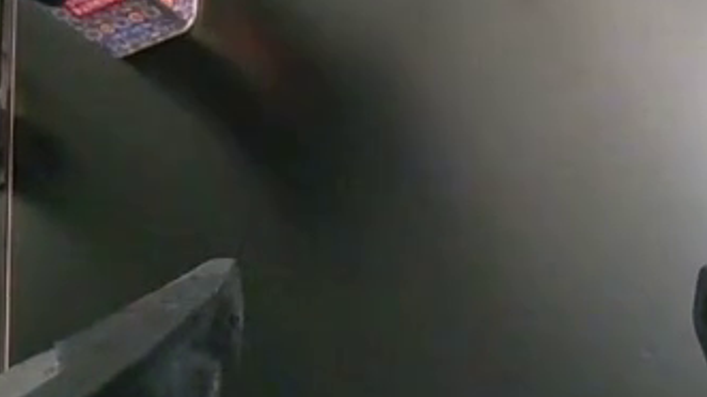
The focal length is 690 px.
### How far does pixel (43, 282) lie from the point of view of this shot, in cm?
Roughly 39.3 cm.

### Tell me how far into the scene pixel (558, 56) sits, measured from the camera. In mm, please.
Roughly 277 mm.

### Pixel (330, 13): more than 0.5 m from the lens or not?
Nope.

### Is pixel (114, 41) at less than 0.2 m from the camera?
Nope.

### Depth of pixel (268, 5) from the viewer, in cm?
Roughly 37.6 cm.

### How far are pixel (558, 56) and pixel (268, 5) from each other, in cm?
Roughly 17.1 cm.

